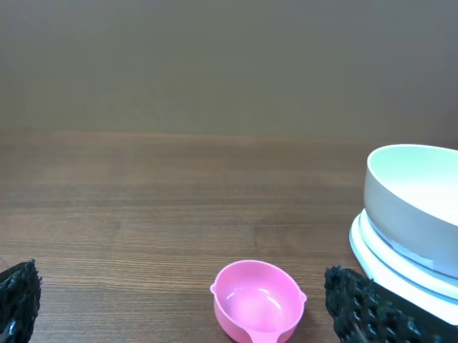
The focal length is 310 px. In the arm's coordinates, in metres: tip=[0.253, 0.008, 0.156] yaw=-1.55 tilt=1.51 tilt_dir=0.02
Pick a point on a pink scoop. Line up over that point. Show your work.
Pink scoop: pixel (259, 295)
Where the gripper would land: below the picture
Gap right in the picture ≈ 0.067 m
Gap up in the picture ≈ 0.124 m
Picture right, in the arm's axes = (cos(yaw), sin(yaw)) = (cos(-1.55), sin(-1.55)) = (0.021, -1.000)
Picture up, in the arm's axes = (-sin(yaw), cos(yaw)) = (1.000, 0.021)
Move = gap right × picture right + gap up × picture up = 0.067 × (0.021, -1.000) + 0.124 × (1.000, 0.021) = (0.125, -0.064) m
New position = tip + move = (0.253, 0.008) + (0.125, -0.064) = (0.378, -0.056) m
Distance to move = √(0.125² + (-0.064)²) = 0.140 m
Lined up already (within 0.02 m)? 0.140 ≥ 0.02, so no
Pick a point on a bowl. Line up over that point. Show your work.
Bowl: pixel (430, 182)
Where the gripper would land: below the picture
Gap right in the picture ≈ 0.280 m
Gap up in the picture ≈ 0.236 m
Picture right, in the arm's axes = (cos(yaw), sin(yaw)) = (cos(-1.55), sin(-1.55)) = (0.021, -1.000)
Picture up, in the arm's axes = (-sin(yaw), cos(yaw)) = (1.000, 0.021)
Move = gap right × picture right + gap up × picture up = 0.280 × (0.021, -1.000) + 0.236 × (1.000, 0.021) = (0.242, -0.275) m
New position = tip + move = (0.253, 0.008) + (0.242, -0.275) = (0.495, -0.267) m
Distance to move = √(0.242² + (-0.275)²) = 0.366 m
Lined up already (within 0.02 m)? 0.366 ≥ 0.02, so no
